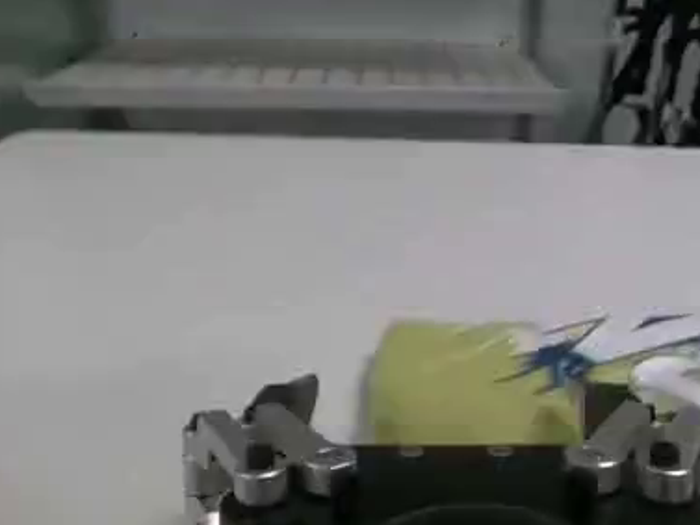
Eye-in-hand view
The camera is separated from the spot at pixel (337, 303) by 13.6 inches.
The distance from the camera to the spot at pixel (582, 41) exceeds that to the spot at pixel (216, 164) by 16.9 inches.
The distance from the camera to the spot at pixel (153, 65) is 44.3 inches.
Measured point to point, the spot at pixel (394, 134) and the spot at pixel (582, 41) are 19.8 inches apart.
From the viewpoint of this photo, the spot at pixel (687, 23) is 40.2 inches away.
